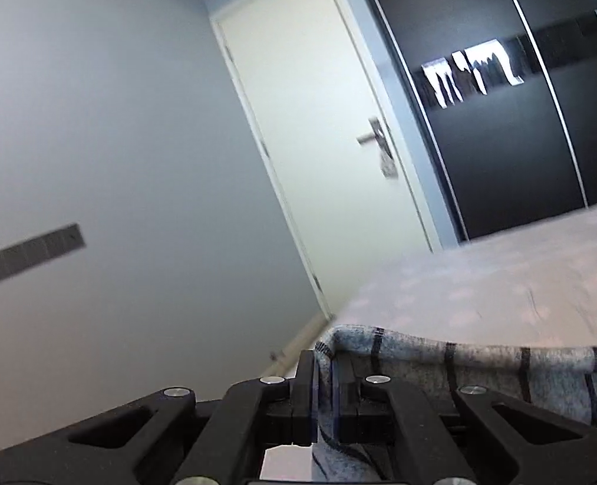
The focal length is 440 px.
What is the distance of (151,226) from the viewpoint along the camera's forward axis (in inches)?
68.30

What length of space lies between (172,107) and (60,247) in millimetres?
989

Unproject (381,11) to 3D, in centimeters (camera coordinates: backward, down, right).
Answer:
(-222.9, -131.7, 44.8)

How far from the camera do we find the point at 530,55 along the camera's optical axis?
1956 mm

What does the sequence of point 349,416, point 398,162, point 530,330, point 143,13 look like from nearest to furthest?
1. point 349,416
2. point 530,330
3. point 143,13
4. point 398,162

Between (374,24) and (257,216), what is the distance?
1268 millimetres

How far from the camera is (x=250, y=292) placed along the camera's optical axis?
2.211 m

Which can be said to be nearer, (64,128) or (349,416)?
(349,416)

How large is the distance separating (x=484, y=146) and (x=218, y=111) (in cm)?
148.3

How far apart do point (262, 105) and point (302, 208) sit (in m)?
0.687

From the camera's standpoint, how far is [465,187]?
2320mm

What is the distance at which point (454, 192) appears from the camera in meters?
2.353

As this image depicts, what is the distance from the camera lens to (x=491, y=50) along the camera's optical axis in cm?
204.2

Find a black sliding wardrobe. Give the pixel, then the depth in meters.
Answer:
(531, 69), 1.974 meters

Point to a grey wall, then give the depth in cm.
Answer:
(30, 128), 132.5 cm

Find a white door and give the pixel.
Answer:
(325, 128)

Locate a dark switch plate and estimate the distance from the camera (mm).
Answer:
(32, 253), 1239 mm

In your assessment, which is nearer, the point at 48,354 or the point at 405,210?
the point at 48,354

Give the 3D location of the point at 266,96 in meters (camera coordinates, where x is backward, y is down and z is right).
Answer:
(-2.592, -0.893, -0.205)

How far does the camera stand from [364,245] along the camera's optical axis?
2586 millimetres

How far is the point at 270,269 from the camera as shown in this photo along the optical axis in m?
2.428
